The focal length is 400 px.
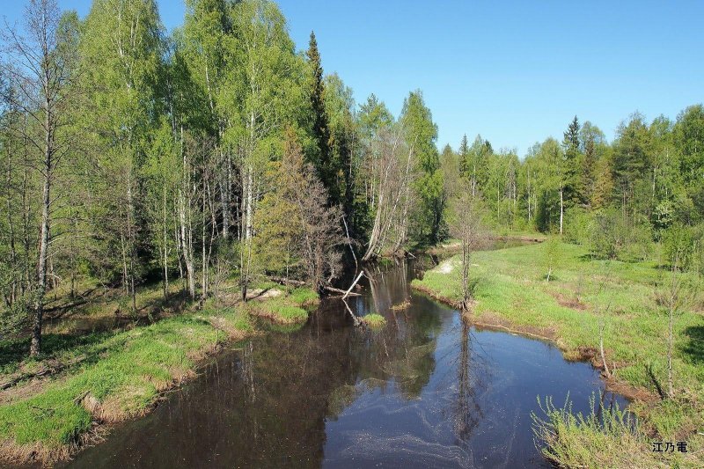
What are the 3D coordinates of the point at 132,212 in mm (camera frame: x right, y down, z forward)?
(-14108, -1414, 25578)

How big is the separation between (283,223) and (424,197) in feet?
115

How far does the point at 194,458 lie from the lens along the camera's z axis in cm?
1214

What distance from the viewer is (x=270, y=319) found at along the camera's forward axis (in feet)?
85.8

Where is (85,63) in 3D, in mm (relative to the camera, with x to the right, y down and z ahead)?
(-11902, -7633, 17797)

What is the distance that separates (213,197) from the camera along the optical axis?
2581cm

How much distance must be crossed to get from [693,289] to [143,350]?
2732 cm

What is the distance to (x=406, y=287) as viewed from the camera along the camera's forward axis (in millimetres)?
35719

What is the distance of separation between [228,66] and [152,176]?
11307 millimetres

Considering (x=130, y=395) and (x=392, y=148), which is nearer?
(x=130, y=395)

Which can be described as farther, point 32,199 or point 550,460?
point 32,199

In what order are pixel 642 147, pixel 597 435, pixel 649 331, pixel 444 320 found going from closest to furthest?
pixel 597 435, pixel 649 331, pixel 444 320, pixel 642 147

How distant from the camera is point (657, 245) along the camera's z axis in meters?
39.2

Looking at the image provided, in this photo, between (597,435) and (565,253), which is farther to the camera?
(565,253)

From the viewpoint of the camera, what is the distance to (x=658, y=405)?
1345 centimetres

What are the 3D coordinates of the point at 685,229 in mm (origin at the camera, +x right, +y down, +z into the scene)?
(27686, -438, 33000)

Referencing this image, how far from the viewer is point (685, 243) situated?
1216 inches

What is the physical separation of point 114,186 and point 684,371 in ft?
94.1

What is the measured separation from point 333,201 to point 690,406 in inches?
1382

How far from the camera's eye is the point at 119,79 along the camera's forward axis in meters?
27.3

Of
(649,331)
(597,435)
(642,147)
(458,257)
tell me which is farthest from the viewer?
(642,147)

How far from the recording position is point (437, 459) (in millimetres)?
11992

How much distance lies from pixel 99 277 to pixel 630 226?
169 ft
